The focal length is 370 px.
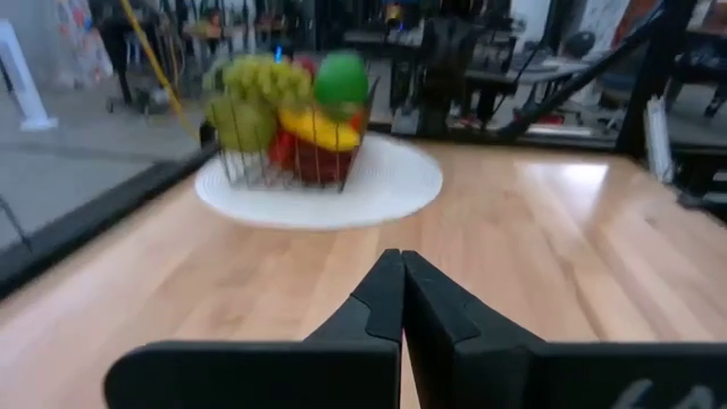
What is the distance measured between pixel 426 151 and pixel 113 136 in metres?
3.76

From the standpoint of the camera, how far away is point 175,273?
34.6 cm

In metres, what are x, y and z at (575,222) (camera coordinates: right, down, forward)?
(0.259, 0.017, 0.454)

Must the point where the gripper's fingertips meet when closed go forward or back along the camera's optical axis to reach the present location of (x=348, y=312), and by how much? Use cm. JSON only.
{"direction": "back", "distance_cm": 4.1}

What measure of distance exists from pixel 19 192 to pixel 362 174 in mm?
2887

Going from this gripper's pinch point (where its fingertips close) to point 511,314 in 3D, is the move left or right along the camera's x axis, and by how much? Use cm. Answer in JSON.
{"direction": "right", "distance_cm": 11.3}

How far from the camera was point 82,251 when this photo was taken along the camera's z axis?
371 mm

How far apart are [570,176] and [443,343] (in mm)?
613

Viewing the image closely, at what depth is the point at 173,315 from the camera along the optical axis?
0.30m

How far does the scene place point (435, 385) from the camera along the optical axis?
7.2cm

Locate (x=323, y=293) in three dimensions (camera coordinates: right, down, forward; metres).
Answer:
(-0.038, 0.076, 0.327)

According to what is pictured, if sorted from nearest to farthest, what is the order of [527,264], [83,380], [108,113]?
[83,380], [527,264], [108,113]

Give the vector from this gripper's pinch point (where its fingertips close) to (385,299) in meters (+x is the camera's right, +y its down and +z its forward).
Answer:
(-0.006, 0.000, -0.035)

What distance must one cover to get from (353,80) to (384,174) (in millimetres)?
175

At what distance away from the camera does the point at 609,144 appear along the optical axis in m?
0.69

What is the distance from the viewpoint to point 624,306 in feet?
1.05

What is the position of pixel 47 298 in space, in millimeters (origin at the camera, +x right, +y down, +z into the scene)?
(-273, 77, 311)

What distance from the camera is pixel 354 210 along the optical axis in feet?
1.52

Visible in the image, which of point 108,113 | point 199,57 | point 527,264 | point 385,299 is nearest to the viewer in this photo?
point 385,299

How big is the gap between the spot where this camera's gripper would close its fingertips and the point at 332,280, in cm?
24.2

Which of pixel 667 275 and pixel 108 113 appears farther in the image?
pixel 108 113

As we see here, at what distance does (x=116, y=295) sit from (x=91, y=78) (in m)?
5.62

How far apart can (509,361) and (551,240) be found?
16.55 inches

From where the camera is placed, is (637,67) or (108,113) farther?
(108,113)

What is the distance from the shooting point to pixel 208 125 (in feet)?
2.26

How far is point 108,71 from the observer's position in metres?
4.65

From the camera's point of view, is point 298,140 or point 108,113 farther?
point 108,113
